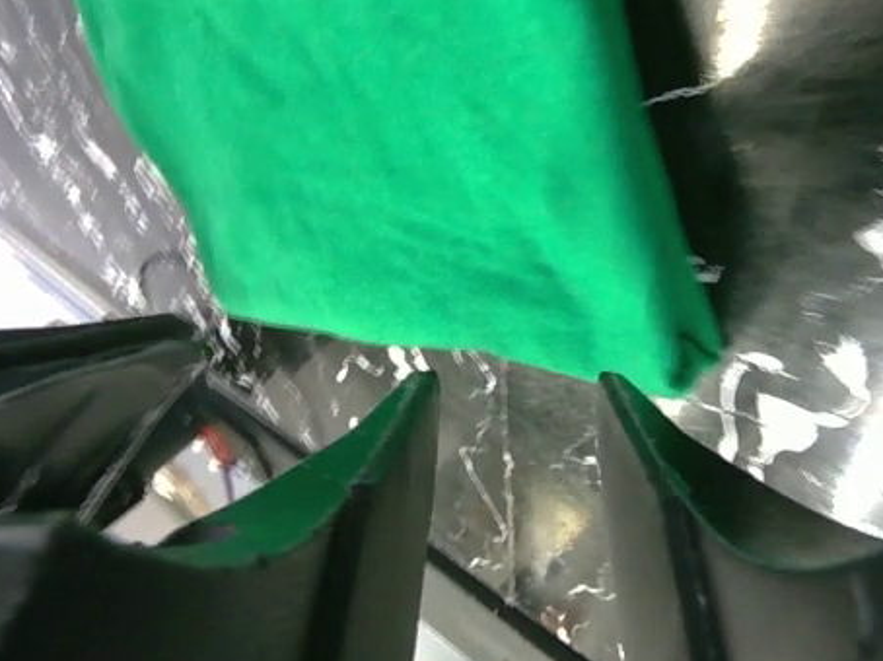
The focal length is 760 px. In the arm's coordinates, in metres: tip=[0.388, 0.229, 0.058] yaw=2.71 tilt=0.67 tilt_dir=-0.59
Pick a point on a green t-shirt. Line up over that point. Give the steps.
Green t-shirt: at (380, 104)
Spot straight below the gripper: (604, 294)
Error right in the image ≈ -0.067 m
Error up in the image ≈ 0.022 m
Image right, in the arm's axes = (cos(yaw), sin(yaw)) = (cos(2.71), sin(2.71)) = (-0.908, 0.418)
Image up, in the arm's axes = (-sin(yaw), cos(yaw)) = (-0.418, -0.908)
Move = error right * image right + error up * image up = -0.067 * (-0.908, 0.418) + 0.022 * (-0.418, -0.908) = (0.052, -0.048) m
Target = tip + move = (0.388, 0.229) + (0.052, -0.048) = (0.440, 0.181) m
Length of the move = sqrt(0.052^2 + (-0.048)^2) = 0.071 m
Lined up already (within 0.02 m)? 0.071 >= 0.02, so no
